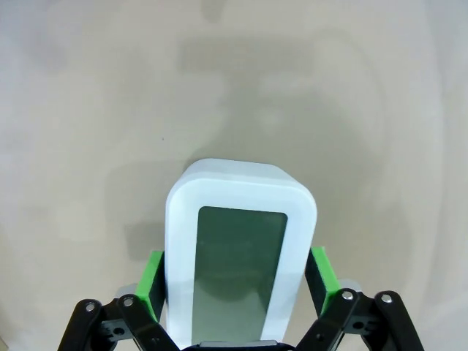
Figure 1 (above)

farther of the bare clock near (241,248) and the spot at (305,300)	The spot at (305,300)
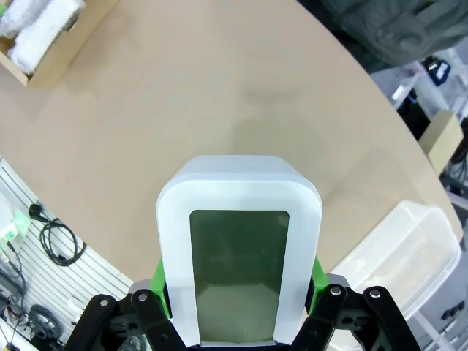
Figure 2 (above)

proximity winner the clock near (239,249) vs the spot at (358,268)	The clock near (239,249)
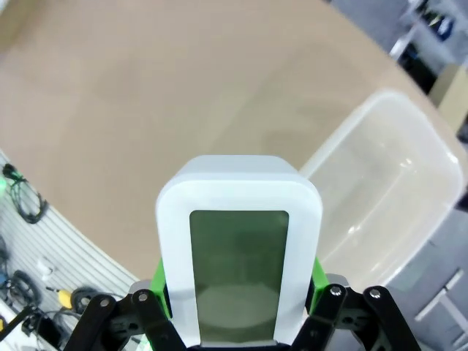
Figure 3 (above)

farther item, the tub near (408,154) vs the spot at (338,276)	The tub near (408,154)
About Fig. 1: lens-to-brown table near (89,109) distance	0.145 m
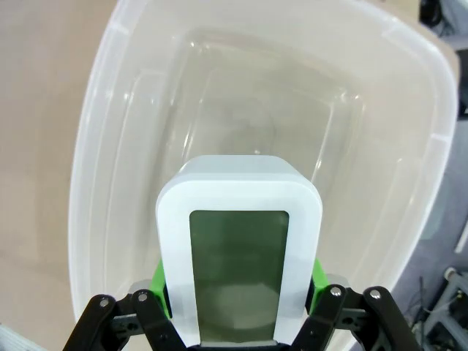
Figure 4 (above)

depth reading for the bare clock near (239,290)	0.108 m
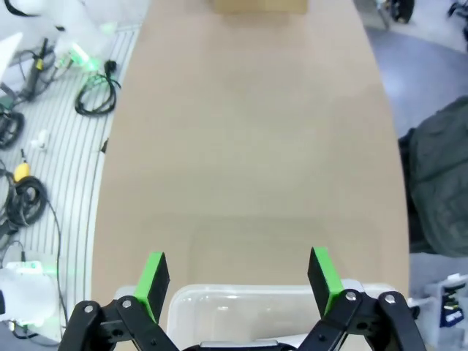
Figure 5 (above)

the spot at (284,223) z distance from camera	0.443 m
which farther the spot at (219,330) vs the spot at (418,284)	The spot at (418,284)
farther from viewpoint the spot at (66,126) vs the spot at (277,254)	The spot at (66,126)
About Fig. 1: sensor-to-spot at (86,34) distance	0.131 m
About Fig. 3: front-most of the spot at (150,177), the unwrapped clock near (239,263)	The unwrapped clock near (239,263)
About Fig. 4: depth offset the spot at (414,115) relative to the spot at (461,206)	-1.077 m
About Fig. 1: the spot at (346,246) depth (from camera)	0.176 m
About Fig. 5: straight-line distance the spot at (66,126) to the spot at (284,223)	0.693 m
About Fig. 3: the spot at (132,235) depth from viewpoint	0.452 m
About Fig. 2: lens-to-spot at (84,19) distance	0.323 m
